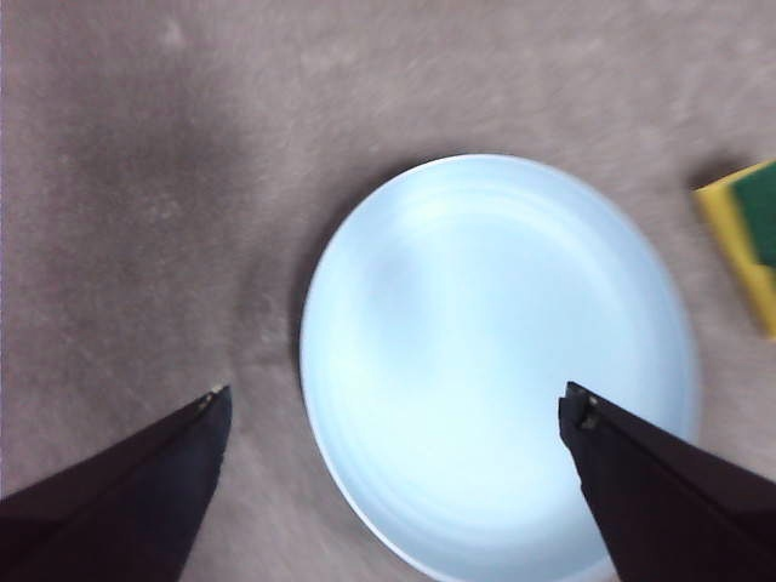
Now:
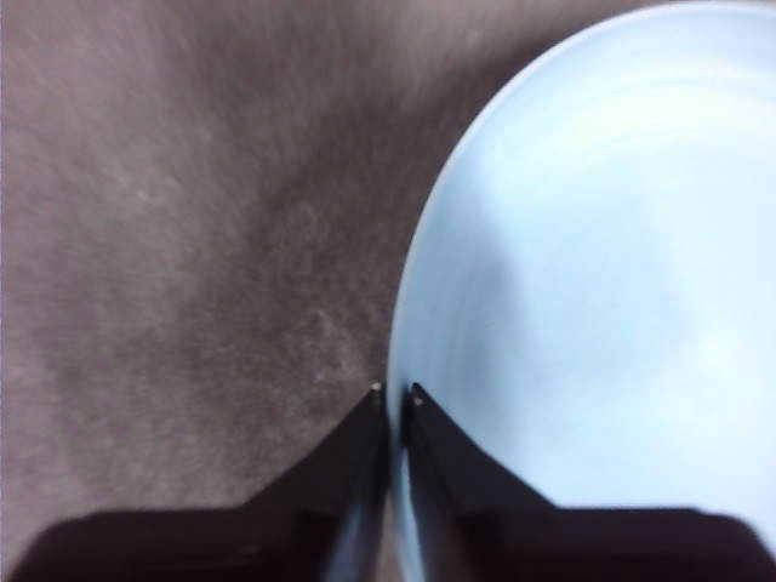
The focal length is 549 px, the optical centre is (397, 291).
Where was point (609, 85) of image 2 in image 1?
[451, 184]
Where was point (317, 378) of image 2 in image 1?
[269, 334]
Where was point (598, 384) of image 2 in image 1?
[440, 349]
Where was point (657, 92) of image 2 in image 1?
[476, 193]
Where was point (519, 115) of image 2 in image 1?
[405, 192]
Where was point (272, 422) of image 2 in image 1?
[236, 360]
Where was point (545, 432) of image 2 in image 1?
[409, 373]
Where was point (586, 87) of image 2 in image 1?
[440, 184]
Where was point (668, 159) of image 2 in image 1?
[481, 229]
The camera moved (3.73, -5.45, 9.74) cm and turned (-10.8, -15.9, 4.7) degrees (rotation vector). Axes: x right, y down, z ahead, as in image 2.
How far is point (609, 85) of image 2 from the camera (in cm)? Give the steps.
In image 1: (451, 184)
Lens distortion: small
Without the rotation = (451, 184) rotated by (10.8, 15.9, -4.7) degrees = (607, 47)
Parallax in y = 47 - 85 = -38 px
Pixels from centre = 47 - 291 = -244 px
Depth = (focal length * move down - pixels from centre * move ahead) / parallax = (549 * (-5.45) - (-244) * 9.74) / (-38) = (-2992.05 - (-2376.56)) / (-38) = -615.49 / (-38) = 16.2 cm
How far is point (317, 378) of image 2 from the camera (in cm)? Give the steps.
In image 1: (269, 334)
Lens distortion: small
Without the rotation = (269, 334) rotated by (10.8, 15.9, -4.7) degrees = (423, 234)
Parallax in y = 234 - 378 = -144 px
Pixels from centre = 234 - 291 = -57 px
Depth = (focal length * move down - pixels from centre * move ahead) / parallax = (549 * (-5.45) - (-57) * 9.74) / (-144) = (-2992.05 - (-555.18)) / (-144) = -2436.87 / (-144) = 16.9 cm
